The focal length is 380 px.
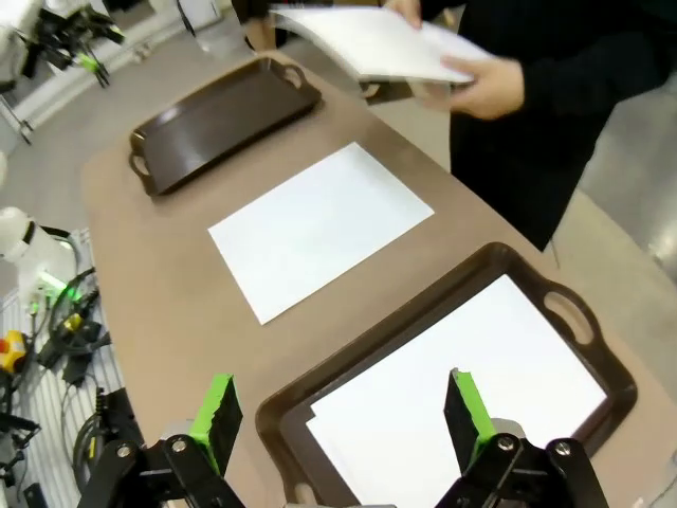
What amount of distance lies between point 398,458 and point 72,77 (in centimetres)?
472.2

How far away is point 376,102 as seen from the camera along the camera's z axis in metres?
2.120

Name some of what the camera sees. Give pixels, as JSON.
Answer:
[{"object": "held sheet", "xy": [370, 43]}]

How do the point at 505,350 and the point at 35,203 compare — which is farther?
the point at 35,203

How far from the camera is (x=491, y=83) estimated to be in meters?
0.396

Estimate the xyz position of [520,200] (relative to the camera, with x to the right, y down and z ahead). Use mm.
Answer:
(378, -137, 732)

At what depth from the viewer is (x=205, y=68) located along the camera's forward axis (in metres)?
2.765

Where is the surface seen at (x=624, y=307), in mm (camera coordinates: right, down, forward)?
(1179, 171, 1269)

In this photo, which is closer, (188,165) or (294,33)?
(188,165)

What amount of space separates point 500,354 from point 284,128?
55.8cm

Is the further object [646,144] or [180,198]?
[646,144]

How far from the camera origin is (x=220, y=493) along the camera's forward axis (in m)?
0.077

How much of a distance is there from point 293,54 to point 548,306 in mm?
2793

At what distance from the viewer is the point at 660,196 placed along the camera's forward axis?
4.910 feet

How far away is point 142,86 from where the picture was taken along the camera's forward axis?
113.24 inches

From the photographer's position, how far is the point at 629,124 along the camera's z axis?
1.791m

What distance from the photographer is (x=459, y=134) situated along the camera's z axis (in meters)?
0.765

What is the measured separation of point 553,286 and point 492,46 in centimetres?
38.8
